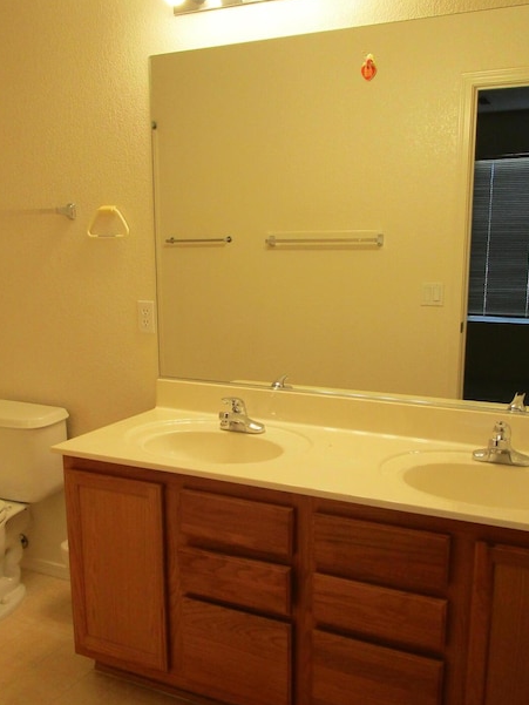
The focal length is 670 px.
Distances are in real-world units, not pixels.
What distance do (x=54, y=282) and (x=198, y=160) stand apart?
799mm

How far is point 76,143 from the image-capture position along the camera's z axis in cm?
257

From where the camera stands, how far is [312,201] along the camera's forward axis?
7.17ft

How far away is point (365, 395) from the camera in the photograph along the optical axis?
2.14m

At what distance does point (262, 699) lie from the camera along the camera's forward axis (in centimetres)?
186

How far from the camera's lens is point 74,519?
2100 millimetres

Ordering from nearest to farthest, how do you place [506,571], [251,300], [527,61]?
[506,571]
[527,61]
[251,300]

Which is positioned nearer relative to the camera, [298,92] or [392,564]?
[392,564]

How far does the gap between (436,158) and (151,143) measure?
3.31 feet

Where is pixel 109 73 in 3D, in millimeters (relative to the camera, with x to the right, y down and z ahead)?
(-553, -996, 2461)

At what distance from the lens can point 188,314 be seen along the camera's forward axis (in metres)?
2.44

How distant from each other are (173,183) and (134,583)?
135cm

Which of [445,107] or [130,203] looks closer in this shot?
[445,107]

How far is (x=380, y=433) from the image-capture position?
2.11 m

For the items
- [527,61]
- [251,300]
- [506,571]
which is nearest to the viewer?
[506,571]

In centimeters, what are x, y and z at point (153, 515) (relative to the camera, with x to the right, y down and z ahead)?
(-33, 48, 195)

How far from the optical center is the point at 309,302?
7.30ft

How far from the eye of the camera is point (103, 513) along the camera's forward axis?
2.04 metres

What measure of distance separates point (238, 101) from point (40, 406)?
56.2 inches

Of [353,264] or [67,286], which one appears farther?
[67,286]

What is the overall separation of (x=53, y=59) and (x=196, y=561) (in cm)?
191

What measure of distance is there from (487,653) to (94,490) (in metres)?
1.19

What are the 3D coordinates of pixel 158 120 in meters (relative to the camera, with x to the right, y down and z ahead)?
(-0.37, -0.81, 2.39)
